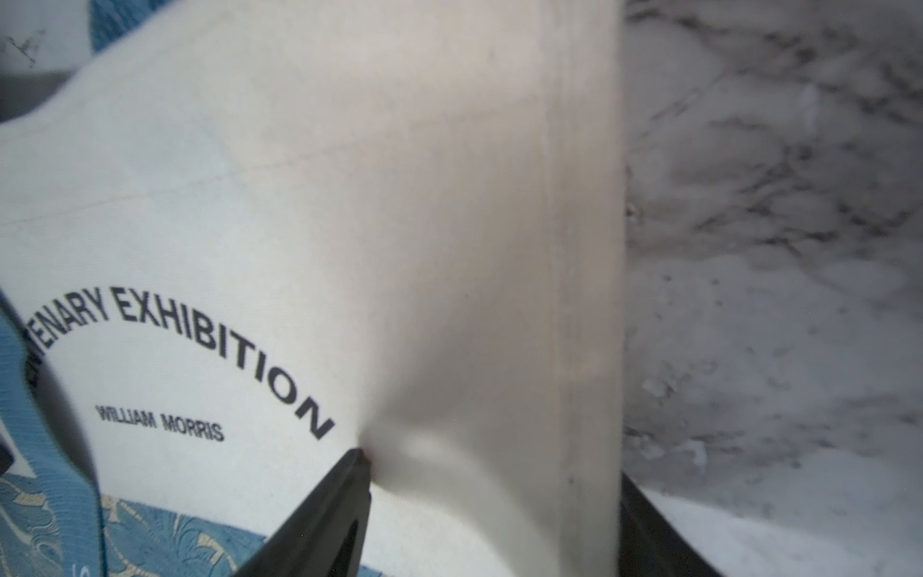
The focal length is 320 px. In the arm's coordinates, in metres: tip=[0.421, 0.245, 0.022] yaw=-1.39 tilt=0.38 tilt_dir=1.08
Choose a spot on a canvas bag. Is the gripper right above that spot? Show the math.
Canvas bag: at (312, 195)
Spot straight below the gripper: (465, 471)
Error right in the picture ≈ -0.034 m
Error up in the picture ≈ 0.073 m
Picture right, in the arm's axes = (cos(yaw), sin(yaw)) = (cos(-1.39), sin(-1.39)) = (0.180, -0.984)
Picture up, in the arm's axes = (-sin(yaw), cos(yaw)) = (0.984, 0.180)
Move = error right × picture right + error up × picture up = -0.034 × (0.180, -0.984) + 0.073 × (0.984, 0.180) = (0.066, 0.047) m
Goal = tip + move = (0.421, 0.245) + (0.066, 0.047) = (0.487, 0.292) m
Distance to move = √(0.066² + 0.047²) = 0.081 m
Lined up (within 0.02 m)? 0.081 ≥ 0.02, so no
